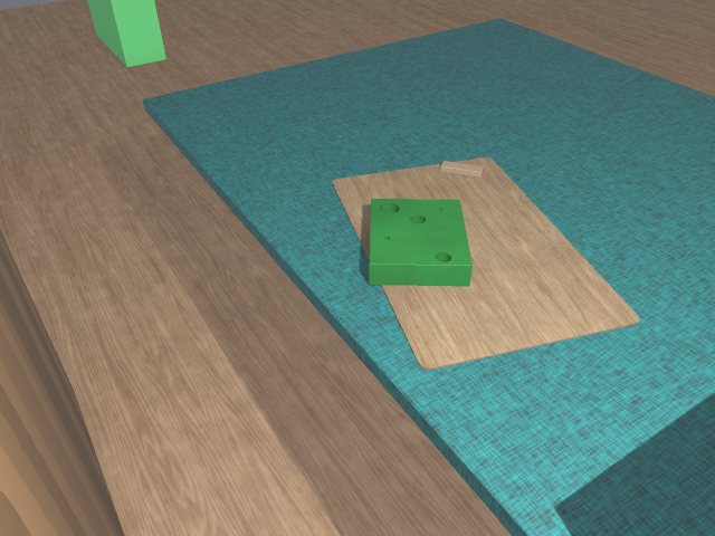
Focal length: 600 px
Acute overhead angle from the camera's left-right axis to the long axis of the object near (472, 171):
18°
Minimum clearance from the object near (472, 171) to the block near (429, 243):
13.2 centimetres
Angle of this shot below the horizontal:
39°
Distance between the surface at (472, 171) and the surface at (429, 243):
25.5 centimetres
